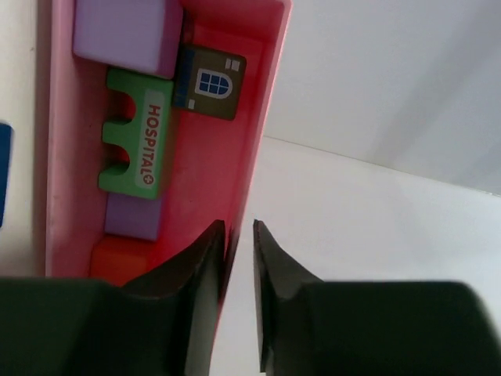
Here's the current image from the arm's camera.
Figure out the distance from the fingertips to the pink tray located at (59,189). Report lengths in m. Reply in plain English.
Straight-line range from the fingertips to the pink tray located at (59,189): 0.077 meters.
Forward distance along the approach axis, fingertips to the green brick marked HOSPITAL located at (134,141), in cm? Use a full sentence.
The remaining forward travel before the fingers are even with the green brick marked HOSPITAL located at (134,141) is 2.4 centimeters.
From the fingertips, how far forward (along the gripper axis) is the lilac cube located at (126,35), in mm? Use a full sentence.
Along where the gripper points, the separation between its tips and the lilac cube located at (126,35) is 28 millimeters.
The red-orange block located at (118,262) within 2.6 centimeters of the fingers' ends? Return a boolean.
false
